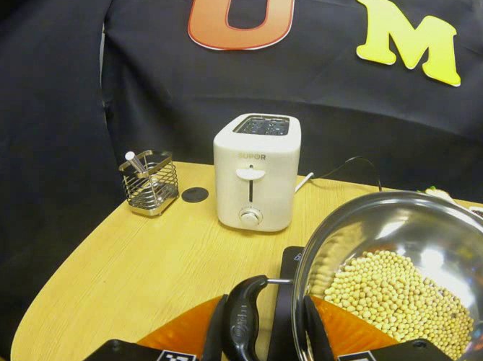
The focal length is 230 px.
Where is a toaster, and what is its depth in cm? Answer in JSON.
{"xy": [258, 143], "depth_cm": 26.5}
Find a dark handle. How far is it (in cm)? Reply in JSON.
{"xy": [242, 318], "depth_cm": 11.5}
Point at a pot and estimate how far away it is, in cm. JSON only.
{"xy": [411, 224], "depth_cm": 24.0}
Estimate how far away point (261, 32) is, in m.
0.391
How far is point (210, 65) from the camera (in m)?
0.435
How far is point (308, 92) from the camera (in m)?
0.476
